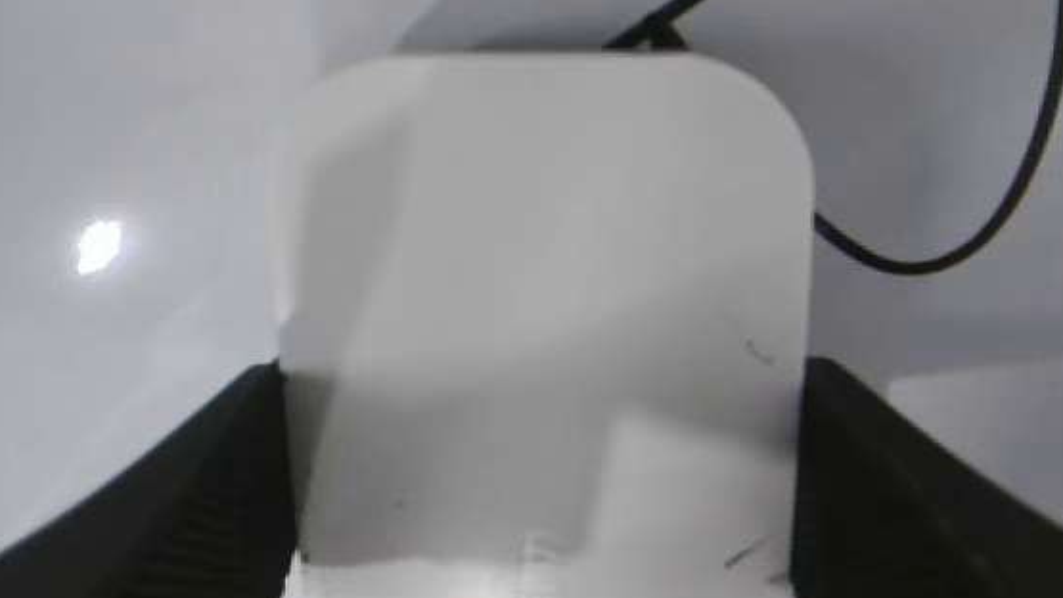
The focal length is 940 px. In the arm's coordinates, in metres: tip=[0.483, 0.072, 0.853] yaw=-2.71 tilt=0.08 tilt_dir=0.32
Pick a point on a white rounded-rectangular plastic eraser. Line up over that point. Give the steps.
White rounded-rectangular plastic eraser: at (552, 355)
Going straight down, the gripper lands at: (535, 421)
Gap right in the image ≈ 0.003 m
Gap up in the image ≈ 0.014 m
Image right, in the arm's axes = (cos(yaw), sin(yaw)) = (cos(-2.71), sin(-2.71)) = (-0.908, -0.418)
Image up, in the arm's axes = (-sin(yaw), cos(yaw)) = (0.418, -0.908)
Move = gap right × image right + gap up × image up = 0.003 × (-0.908, -0.418) + 0.014 × (0.418, -0.908) = (0.003, -0.014) m
Target = tip + move = (0.483, 0.072) + (0.003, -0.014) = (0.486, 0.058) m
Length of the move = √(0.003² + (-0.014)²) = 0.014 m
Lined up before the move (within 0.02 m)? 0.014 < 0.02, so yes
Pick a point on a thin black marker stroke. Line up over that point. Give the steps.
Thin black marker stroke: at (1029, 169)
Going straight down, the gripper lands at: (535, 421)
Gap right in the image ≈ 0.069 m
Gap up in the image ≈ 0.025 m
Image right, in the arm's axes = (cos(yaw), sin(yaw)) = (cos(-2.71), sin(-2.71)) = (-0.908, -0.418)
Image up, in the arm's axes = (-sin(yaw), cos(yaw)) = (0.418, -0.908)
Move = gap right × image right + gap up × image up = 0.069 × (-0.908, -0.418) + 0.025 × (0.418, -0.908) = (-0.052, -0.052) m
Target = tip + move = (0.483, 0.072) + (-0.052, -0.052) = (0.431, 0.020) m
Length of the move = √((-0.052)² + (-0.052)²) = 0.074 m
Lined up before the move (within 0.02 m)? 0.074 ≥ 0.02, so no
